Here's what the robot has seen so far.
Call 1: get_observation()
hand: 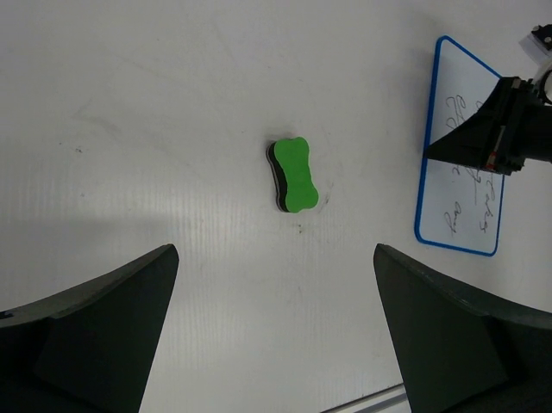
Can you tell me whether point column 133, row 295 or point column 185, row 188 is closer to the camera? Point column 133, row 295.
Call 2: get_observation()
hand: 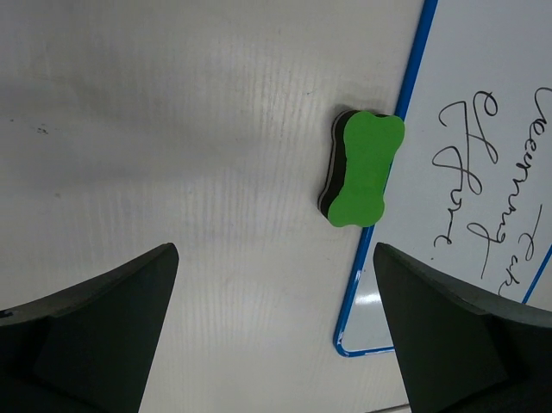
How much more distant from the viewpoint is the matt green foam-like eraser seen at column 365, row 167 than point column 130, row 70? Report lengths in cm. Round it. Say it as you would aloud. Four centimetres.
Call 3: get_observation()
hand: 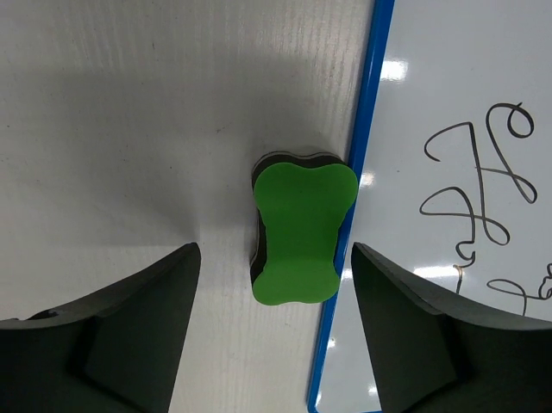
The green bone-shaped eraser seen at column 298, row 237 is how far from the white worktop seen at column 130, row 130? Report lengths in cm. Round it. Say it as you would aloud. Eight centimetres.
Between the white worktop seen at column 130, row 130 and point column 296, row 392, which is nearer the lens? The white worktop seen at column 130, row 130.
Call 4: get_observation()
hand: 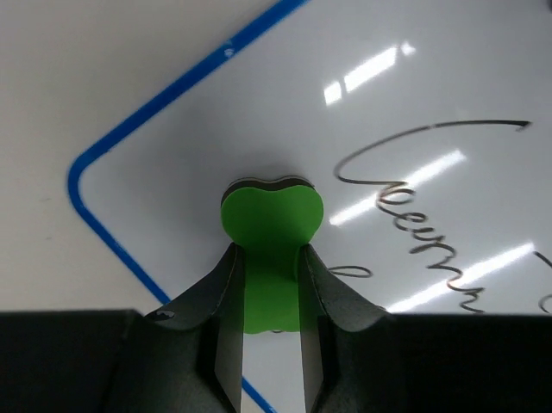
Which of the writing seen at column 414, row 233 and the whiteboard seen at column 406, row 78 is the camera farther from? The writing.
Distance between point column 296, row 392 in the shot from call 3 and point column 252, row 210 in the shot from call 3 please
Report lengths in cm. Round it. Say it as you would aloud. Fourteen centimetres.
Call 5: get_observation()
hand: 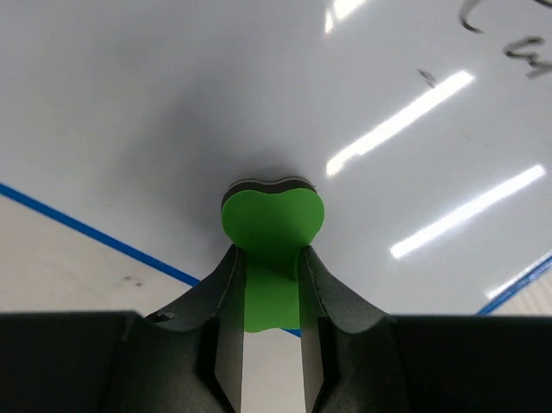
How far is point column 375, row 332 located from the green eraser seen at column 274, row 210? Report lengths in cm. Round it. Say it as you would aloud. Nine centimetres.
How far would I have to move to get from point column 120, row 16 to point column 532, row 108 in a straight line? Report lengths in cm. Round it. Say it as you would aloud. Sixteen centimetres.
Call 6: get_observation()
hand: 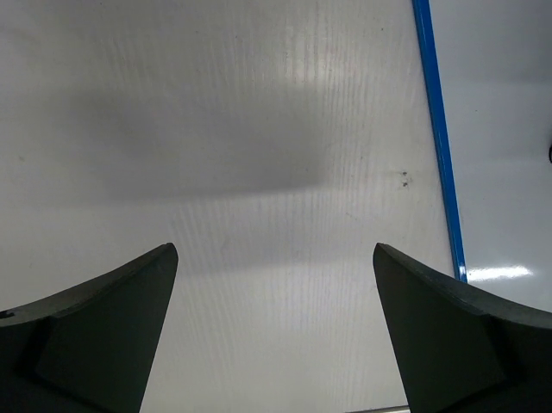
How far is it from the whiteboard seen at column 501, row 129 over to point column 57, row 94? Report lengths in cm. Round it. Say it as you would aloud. Twenty-two centimetres.
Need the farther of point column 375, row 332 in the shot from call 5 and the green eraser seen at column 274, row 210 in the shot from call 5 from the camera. The green eraser seen at column 274, row 210 in the shot from call 5.
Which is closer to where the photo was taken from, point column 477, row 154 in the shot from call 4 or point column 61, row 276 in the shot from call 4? Point column 477, row 154 in the shot from call 4.
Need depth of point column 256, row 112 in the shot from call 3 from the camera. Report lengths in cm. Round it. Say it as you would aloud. Thirteen centimetres.
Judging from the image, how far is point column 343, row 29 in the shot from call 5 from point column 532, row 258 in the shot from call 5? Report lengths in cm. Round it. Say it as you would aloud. Fourteen centimetres.
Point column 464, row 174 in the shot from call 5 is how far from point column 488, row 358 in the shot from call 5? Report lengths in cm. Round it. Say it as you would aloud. Thirteen centimetres.
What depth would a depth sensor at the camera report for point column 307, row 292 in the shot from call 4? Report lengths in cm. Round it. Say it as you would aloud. Eleven centimetres.
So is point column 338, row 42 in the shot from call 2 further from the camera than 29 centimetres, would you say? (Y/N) N.
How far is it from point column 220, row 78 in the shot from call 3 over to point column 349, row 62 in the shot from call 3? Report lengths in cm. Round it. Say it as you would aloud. Five centimetres.
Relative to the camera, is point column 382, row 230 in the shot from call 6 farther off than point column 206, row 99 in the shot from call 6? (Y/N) Y.
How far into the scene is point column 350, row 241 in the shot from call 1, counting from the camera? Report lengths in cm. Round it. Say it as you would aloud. Thirty-eight centimetres.
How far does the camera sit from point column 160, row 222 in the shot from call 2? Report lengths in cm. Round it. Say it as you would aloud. Twenty centimetres.
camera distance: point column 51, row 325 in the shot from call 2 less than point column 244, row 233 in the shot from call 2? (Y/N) Y.
